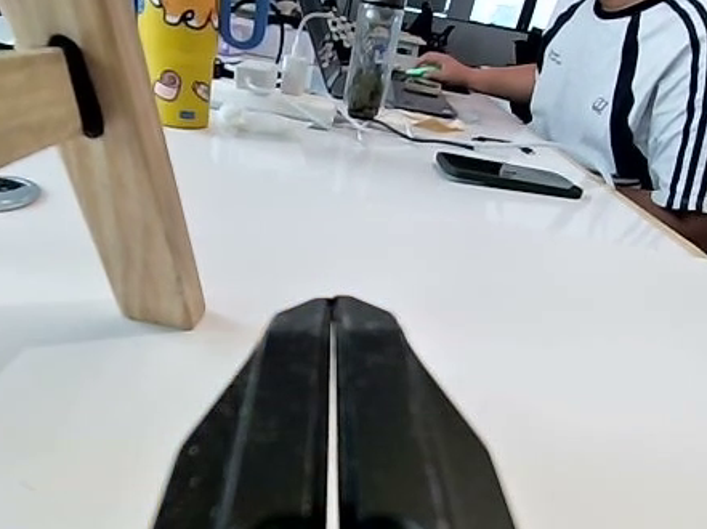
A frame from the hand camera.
Depth comparison between the point at (68,148) and the point at (427,393): which is farther? That would be the point at (68,148).
Which lies at the greater depth: the point at (56,404) or the point at (45,201)? The point at (45,201) is more distant.
Looking at this photo, is the point at (138,137) or the point at (355,149) farther from where the picture was taken? Looks like the point at (355,149).
Calculate the distance from the point at (68,148) to the point at (45,201). I need it in centimeters. Around 16.5 cm, point to point.
Estimate depth: the point at (130,345). I need it in centimeters. Roughly 20.0 cm from the viewpoint.
If you measured straight from the point at (355,149) to the point at (427,393) with a ruler, what would you get (centimeters)? ~53.8 cm
How far do you reckon the point at (138,137) is from the point at (56,404) (centimeters)? It's about 9.9 cm.
